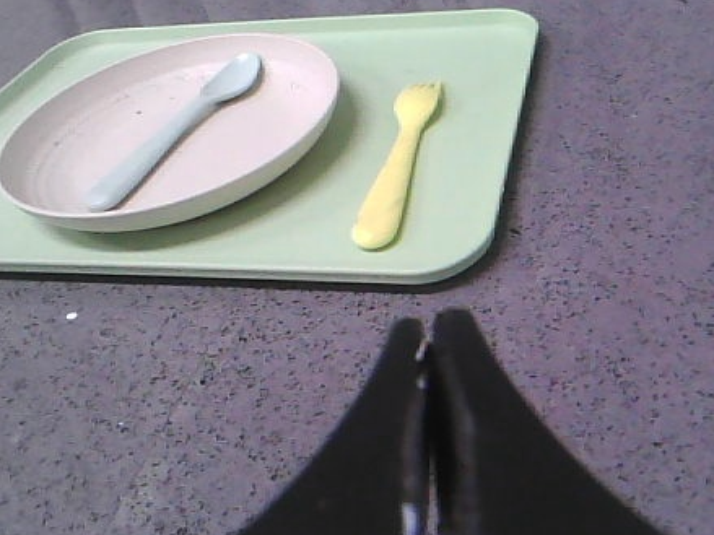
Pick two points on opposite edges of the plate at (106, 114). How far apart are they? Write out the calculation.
Real size ≈ 18.9 cm
Opposite edges: (4, 192), (337, 77)
Size in the image = √((337 - 4)² + (192 - 77)²) = 352 px
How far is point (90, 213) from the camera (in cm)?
39.3
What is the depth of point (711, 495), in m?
0.26
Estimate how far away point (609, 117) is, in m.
0.44
